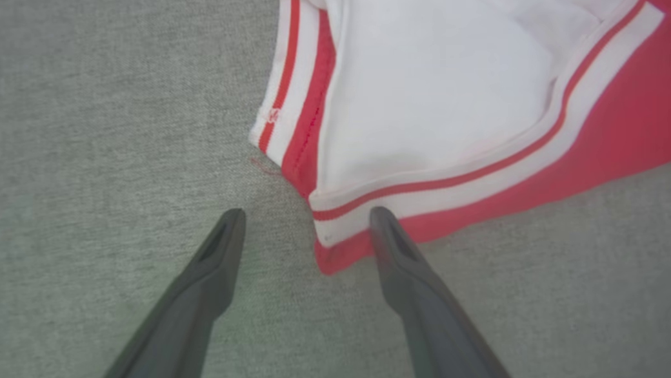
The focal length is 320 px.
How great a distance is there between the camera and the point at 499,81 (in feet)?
0.412

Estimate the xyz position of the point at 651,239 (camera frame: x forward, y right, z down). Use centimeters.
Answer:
(13.3, 13.3, 2.1)

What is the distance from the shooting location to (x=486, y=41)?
128mm

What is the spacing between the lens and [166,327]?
0.063 metres

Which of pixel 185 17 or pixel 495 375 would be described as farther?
pixel 185 17

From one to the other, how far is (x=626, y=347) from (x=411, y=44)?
0.501ft

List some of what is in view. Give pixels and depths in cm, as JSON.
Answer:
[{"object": "T-shirt", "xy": [438, 102], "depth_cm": 12.4}]

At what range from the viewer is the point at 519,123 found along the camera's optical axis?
12.4 centimetres

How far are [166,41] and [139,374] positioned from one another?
12.9 centimetres

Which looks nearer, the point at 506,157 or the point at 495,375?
the point at 495,375

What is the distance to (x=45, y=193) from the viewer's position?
0.390 ft

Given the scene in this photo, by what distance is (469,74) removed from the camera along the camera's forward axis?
0.125 metres

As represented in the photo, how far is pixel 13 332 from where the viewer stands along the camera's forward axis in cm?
11.1

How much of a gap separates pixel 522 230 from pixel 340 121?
0.277ft

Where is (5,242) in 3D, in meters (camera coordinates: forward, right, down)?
(0.115, -0.131, 0.021)

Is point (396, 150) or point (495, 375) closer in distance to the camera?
point (495, 375)

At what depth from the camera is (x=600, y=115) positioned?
129 millimetres
